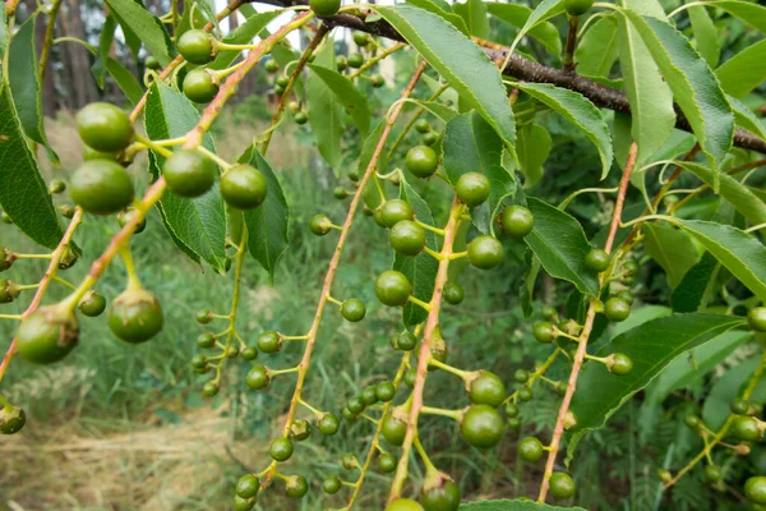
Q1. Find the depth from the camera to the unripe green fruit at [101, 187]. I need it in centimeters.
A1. 10.1 centimeters or so.

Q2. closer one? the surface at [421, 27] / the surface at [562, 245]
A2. The surface at [421, 27] is nearer.

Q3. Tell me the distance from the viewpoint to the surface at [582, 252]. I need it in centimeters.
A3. Estimated at 17.1 centimeters.

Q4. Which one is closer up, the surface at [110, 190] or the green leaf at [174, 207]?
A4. That's the surface at [110, 190].

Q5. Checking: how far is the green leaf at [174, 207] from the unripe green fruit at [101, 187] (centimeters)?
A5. Best guess: 5.1 centimeters.

